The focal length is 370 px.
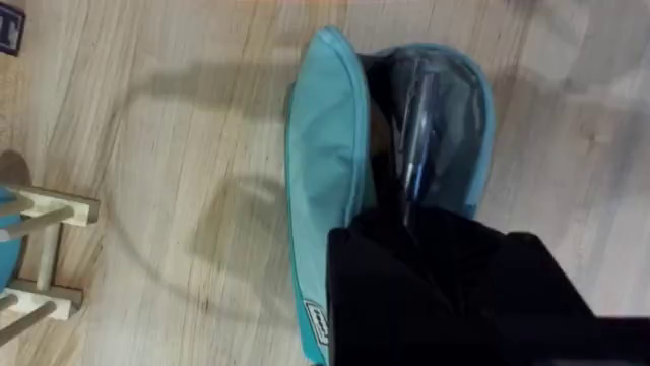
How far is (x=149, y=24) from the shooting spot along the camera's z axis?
0.253 m

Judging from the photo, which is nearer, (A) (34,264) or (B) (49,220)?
(B) (49,220)

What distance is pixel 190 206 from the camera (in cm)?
27.0

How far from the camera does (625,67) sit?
0.286 metres

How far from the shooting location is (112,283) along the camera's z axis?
0.272 metres

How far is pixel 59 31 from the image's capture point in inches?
9.77

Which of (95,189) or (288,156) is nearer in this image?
(288,156)

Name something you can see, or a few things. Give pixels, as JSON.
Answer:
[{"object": "silver pen", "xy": [414, 153]}]

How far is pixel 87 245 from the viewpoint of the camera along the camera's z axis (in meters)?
0.267

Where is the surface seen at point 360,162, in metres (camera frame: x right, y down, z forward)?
(0.020, -0.013, 0.198)

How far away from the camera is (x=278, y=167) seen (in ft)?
0.892

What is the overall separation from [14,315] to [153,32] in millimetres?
227

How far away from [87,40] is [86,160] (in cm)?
8.1

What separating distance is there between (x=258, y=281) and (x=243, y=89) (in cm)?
14.2

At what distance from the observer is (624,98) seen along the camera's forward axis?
0.289m

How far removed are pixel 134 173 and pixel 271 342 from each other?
16.3 centimetres

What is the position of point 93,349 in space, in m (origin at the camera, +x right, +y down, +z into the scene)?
(-0.171, 0.121, 0.277)

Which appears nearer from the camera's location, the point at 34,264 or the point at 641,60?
the point at 34,264
